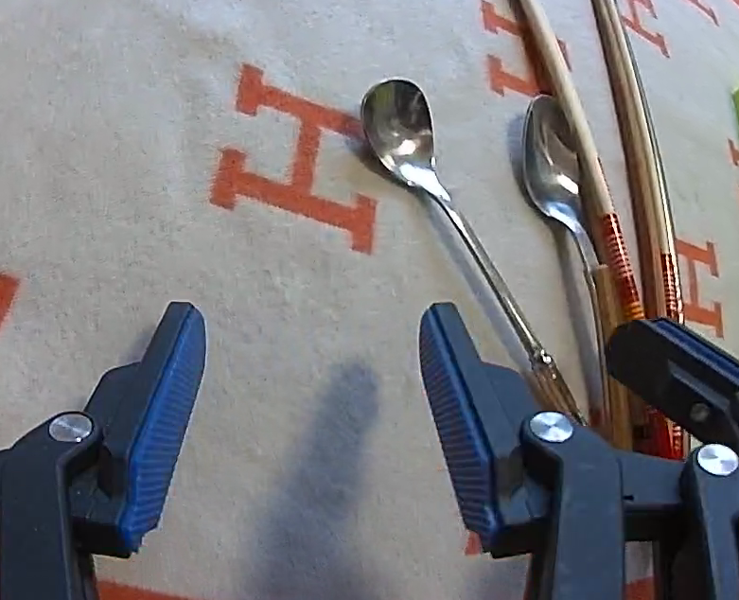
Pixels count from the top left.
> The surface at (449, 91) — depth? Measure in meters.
0.184 m.
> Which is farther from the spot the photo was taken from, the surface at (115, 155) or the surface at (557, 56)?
The surface at (557, 56).
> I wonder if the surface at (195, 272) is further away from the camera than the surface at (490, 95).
No.
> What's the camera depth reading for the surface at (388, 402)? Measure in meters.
0.151 m.
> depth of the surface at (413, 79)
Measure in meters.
0.178 m.
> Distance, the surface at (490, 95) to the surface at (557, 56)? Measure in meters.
0.038 m.
